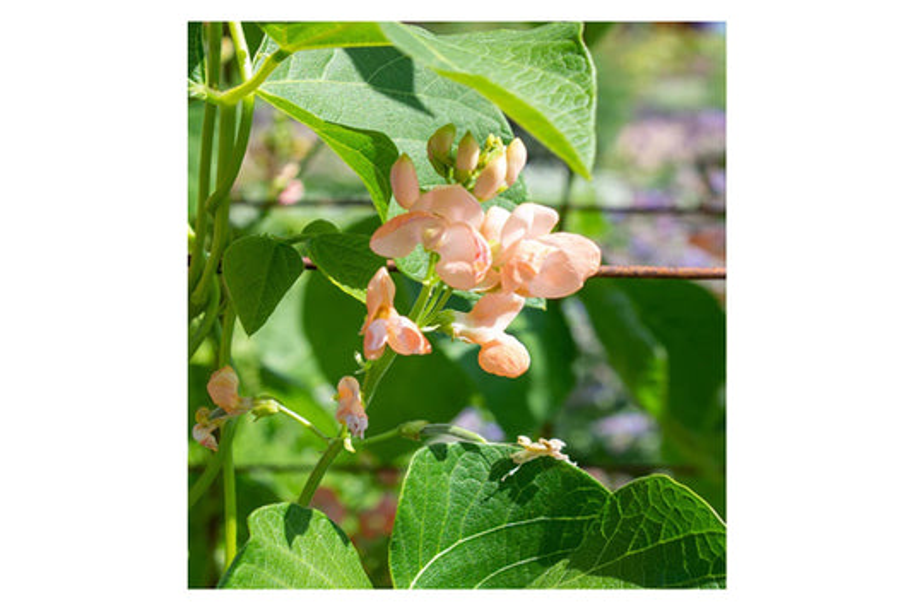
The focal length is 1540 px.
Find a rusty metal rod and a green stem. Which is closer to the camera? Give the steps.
Rusty metal rod: pixel (625, 270), depth: about 41.3 cm
Green stem: pixel (206, 156), depth: about 36.1 cm
Compare the depths: 36.1 < 41.3
Closer: green stem
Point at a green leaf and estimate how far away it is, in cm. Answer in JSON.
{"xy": [548, 528], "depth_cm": 36.0}
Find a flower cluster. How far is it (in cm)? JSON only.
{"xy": [474, 250], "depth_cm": 31.6}
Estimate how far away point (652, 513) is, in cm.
35.5
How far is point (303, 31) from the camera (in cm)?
32.6
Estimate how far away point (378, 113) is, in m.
0.37
